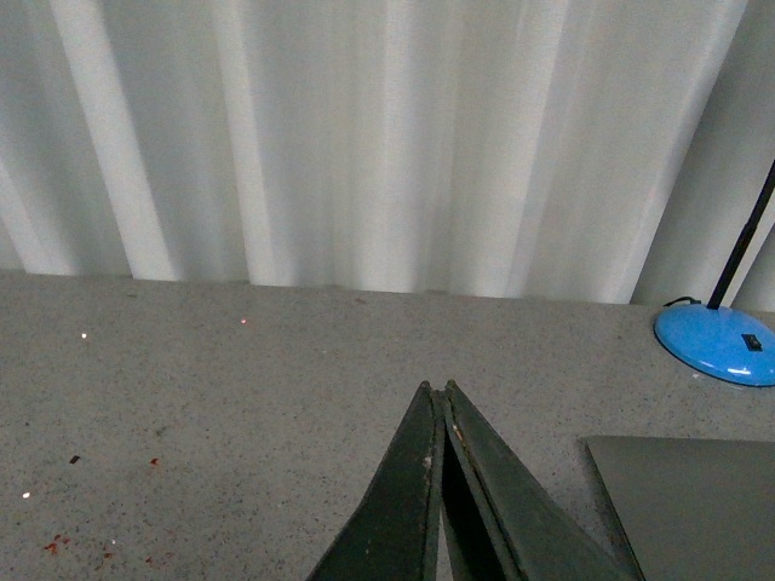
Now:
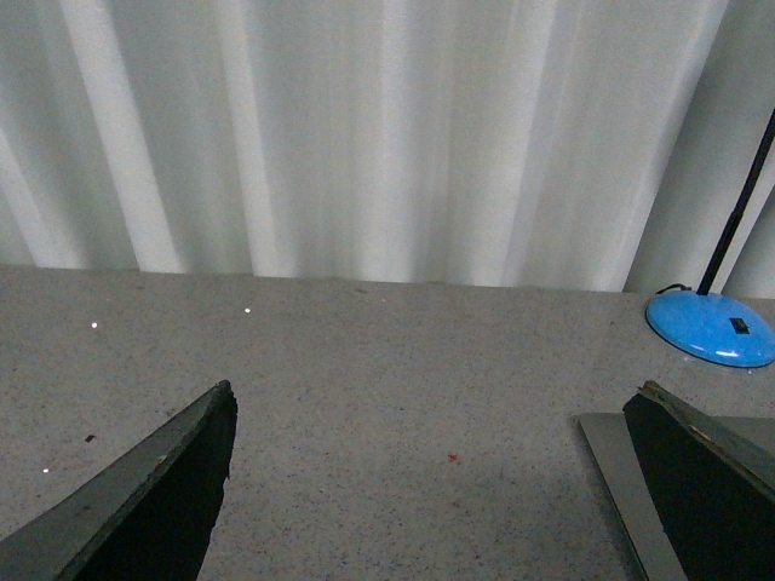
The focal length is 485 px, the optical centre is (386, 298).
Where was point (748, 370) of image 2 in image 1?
[761, 390]
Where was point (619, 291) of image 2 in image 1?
[626, 303]
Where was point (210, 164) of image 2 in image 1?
[205, 169]
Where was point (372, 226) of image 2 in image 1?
[372, 235]
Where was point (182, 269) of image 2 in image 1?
[176, 276]
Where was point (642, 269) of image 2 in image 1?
[650, 280]
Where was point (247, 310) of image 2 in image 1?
[243, 321]
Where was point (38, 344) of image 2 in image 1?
[24, 356]
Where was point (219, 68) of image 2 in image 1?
[215, 70]
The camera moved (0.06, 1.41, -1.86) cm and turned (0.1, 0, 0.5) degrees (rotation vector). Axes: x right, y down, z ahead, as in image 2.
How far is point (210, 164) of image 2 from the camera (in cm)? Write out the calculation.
Same point in image 1: (205, 169)
Lens distortion: small
With the camera's turn undone = (205, 169) rotated by (-0.1, 0, -0.5) degrees = (204, 171)
Shift in y = 171 - 164 = 7 px, too small to triangulate
Estimated depth ~ 58.7 cm
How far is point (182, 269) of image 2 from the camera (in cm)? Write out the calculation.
Same point in image 1: (176, 276)
Lens distortion: small
With the camera's turn undone = (176, 276) rotated by (-0.1, 0, -0.5) degrees = (176, 279)
Shift in y = 279 - 269 = 10 px
Pixels from centre = 279 - 298 = -19 px
Depth = (focal length * move down - pixels from centre * move ahead) / shift = (485 * 1.41 - (-19) * (-1.86)) / 10 = (683.85 - 35.34) / 10 = 648.51 / 10 = 64.9 cm
